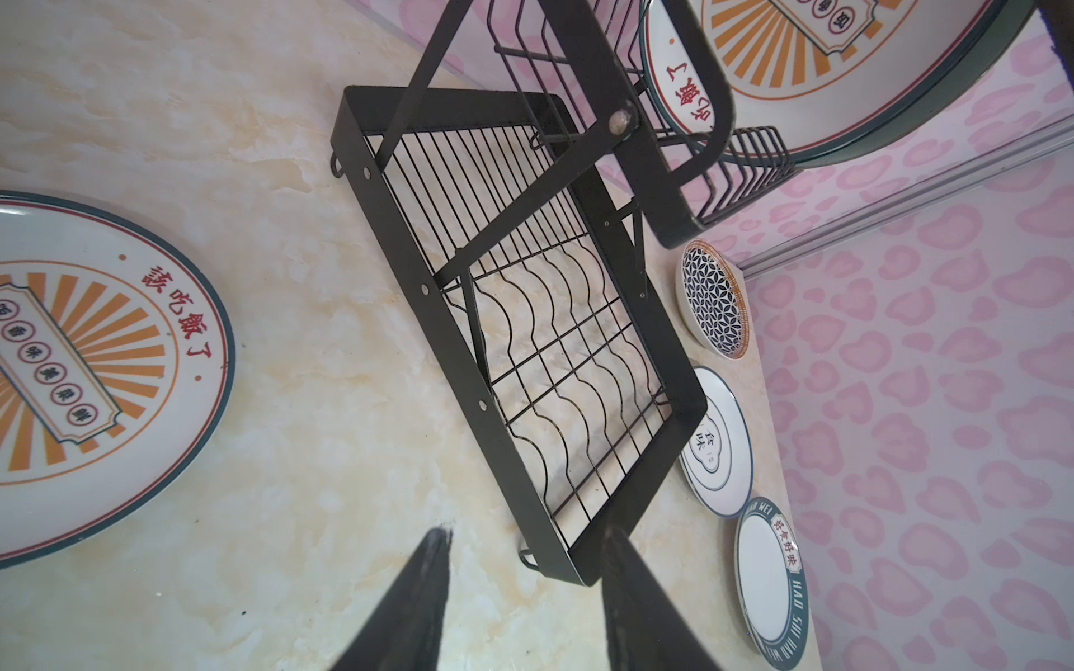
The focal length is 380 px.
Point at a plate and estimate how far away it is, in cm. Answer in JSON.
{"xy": [117, 343], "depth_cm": 21.9}
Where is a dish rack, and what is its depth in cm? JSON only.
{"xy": [561, 253], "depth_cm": 47.6}
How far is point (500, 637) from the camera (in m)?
0.307
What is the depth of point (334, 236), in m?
0.318
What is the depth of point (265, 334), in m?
0.269
